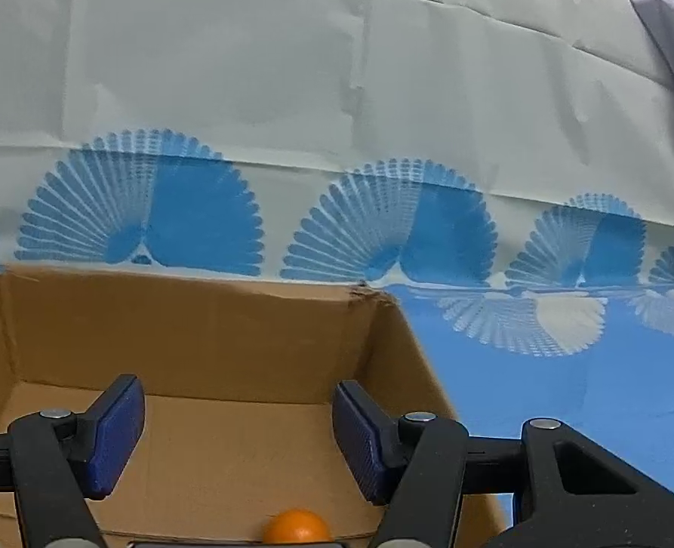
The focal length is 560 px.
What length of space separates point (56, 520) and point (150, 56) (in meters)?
0.571

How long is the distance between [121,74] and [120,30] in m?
0.049

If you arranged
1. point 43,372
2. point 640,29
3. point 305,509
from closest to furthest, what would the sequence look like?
1. point 305,509
2. point 43,372
3. point 640,29

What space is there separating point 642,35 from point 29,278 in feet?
2.808

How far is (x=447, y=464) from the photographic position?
0.081 meters

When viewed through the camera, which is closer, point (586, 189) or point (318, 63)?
point (318, 63)

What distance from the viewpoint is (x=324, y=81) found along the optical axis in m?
0.603

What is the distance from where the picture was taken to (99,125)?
54.2 centimetres

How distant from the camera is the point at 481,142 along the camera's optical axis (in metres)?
0.667

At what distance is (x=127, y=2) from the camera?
1.698ft

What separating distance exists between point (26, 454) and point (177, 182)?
0.538m

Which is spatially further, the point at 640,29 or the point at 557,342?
the point at 640,29

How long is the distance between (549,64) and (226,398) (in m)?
0.577

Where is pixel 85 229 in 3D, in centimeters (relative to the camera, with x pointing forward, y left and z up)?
(56.5, 27.0, 4.8)

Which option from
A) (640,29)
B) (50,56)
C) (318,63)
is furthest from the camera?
(640,29)

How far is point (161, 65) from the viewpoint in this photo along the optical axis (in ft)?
1.793

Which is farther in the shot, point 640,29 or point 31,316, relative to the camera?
point 640,29

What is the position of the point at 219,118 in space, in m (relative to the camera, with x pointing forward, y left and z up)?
(0.580, 0.124, 0.167)

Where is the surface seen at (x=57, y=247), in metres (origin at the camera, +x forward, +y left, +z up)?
(0.561, 0.303, 0.028)

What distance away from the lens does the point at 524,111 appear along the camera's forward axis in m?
0.674

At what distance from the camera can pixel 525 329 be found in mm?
633

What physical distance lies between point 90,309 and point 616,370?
54.1cm

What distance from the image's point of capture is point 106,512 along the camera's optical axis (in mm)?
304
